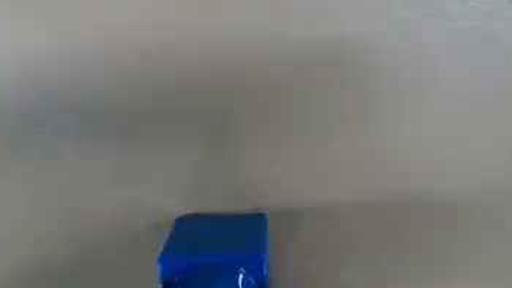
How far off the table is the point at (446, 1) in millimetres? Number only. 0
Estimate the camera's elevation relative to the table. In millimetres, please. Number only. 183
